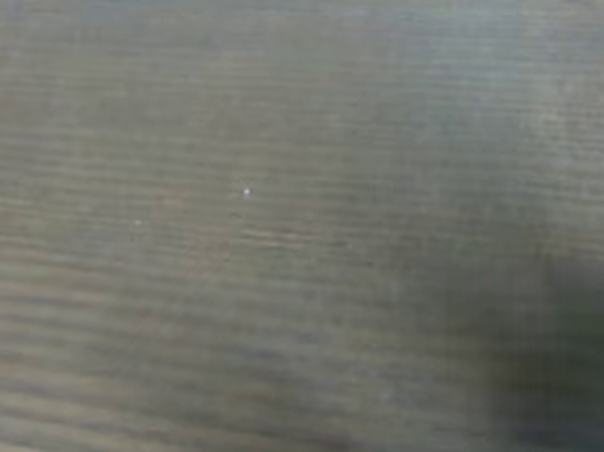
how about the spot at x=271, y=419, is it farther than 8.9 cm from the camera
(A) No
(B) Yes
B
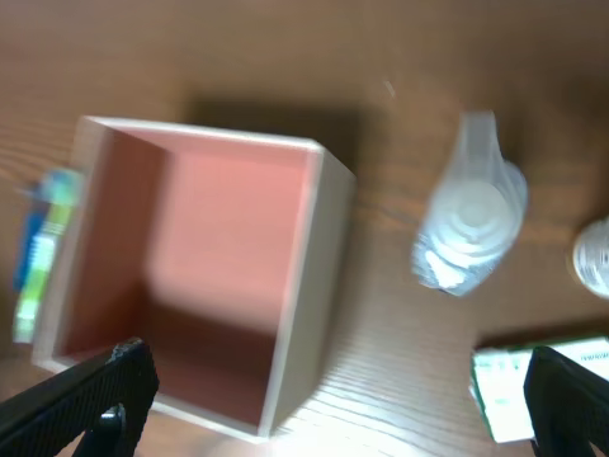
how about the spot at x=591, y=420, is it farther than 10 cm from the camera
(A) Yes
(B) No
B
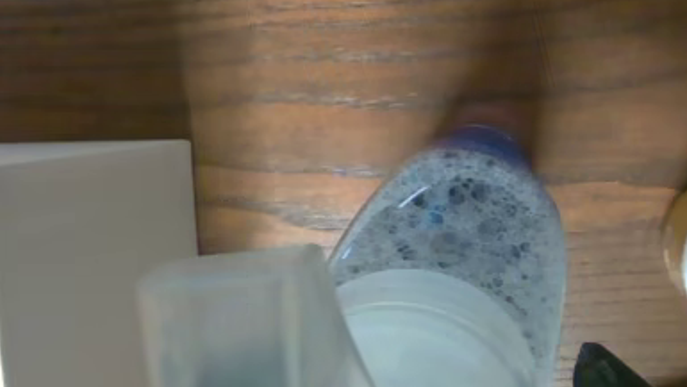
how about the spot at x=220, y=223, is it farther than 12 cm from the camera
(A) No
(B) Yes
B
